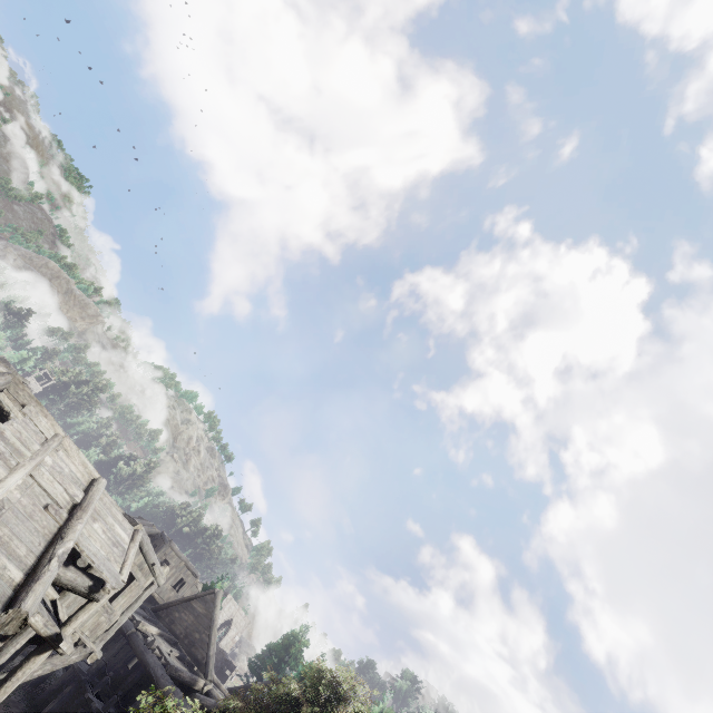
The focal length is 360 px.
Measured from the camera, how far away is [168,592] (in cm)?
2959

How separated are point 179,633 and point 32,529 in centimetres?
1624

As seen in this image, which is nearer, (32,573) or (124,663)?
(32,573)

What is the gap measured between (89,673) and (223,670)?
31513 mm

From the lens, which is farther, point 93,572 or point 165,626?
point 165,626

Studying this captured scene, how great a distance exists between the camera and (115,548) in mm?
11922

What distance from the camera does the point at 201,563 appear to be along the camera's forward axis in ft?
254

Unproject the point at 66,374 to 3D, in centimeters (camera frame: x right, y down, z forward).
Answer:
(-6375, 404, 7831)

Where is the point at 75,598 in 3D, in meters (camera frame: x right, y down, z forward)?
(-9.67, 8.33, 12.26)

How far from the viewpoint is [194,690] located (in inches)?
667

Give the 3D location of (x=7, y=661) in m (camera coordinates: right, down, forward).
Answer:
(-11.63, 10.15, 11.88)

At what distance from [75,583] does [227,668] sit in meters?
45.3

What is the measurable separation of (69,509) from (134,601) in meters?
5.19

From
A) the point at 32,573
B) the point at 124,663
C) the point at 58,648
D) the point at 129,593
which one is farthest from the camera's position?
the point at 124,663

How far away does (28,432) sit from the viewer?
11023mm

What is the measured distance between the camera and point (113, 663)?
65.5ft

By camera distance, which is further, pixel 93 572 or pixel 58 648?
pixel 93 572

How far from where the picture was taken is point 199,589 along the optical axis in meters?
33.5

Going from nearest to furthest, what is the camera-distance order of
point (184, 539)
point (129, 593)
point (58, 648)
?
point (58, 648) → point (129, 593) → point (184, 539)

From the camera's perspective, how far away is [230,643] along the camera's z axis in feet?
154

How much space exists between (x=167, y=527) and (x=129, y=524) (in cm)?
8070

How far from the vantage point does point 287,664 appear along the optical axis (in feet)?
133

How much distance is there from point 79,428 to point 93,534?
3194 inches
